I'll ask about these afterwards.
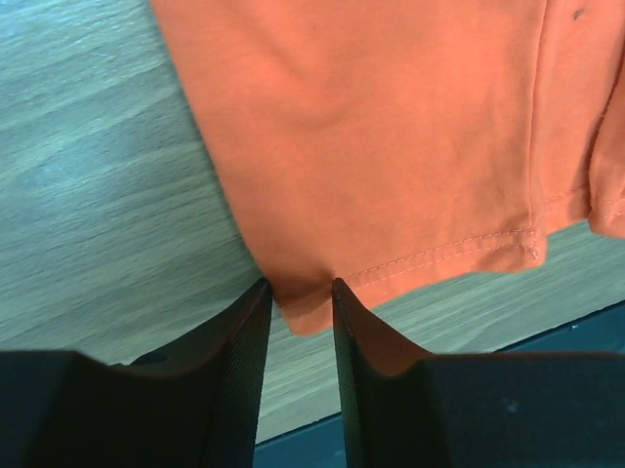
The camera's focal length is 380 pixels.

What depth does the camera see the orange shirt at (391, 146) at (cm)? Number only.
12.7
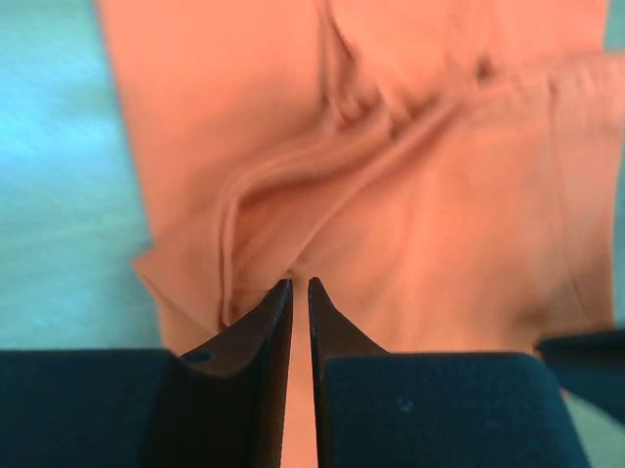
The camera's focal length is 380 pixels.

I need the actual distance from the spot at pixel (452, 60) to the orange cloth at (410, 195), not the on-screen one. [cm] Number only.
6.1
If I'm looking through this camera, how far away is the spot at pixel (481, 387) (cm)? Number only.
3.2
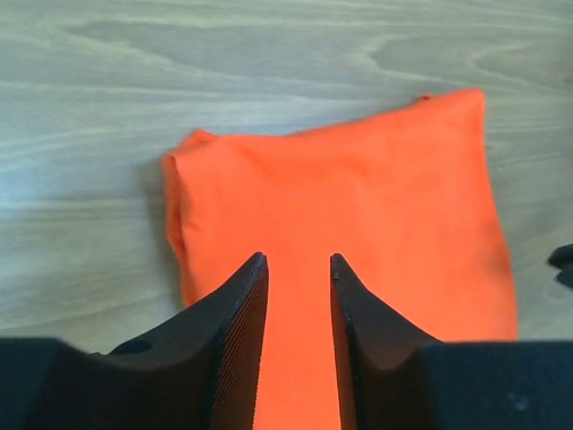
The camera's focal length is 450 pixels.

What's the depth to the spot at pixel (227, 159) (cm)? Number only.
23.0
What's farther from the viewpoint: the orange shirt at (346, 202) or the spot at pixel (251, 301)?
orange shirt at (346, 202)
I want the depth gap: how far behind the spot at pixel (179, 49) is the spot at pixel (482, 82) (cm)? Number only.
11.1
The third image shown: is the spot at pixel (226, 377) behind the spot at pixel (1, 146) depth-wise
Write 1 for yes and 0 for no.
0
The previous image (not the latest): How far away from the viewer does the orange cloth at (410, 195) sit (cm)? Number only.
16.9
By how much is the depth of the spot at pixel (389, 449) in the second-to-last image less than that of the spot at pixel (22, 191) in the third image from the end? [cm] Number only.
7.9
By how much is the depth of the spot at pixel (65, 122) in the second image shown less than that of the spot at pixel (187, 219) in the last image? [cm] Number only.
9.0
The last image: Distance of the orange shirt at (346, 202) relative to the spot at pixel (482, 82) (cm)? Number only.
19.2
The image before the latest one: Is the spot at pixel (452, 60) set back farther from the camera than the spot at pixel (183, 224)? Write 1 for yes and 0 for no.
1
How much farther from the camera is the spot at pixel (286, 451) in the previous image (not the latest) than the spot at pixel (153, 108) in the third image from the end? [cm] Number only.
8.3
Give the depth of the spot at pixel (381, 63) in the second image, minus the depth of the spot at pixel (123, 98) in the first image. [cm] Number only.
5.2
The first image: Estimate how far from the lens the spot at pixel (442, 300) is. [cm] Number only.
18.6
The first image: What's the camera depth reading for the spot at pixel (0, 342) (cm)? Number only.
13.5
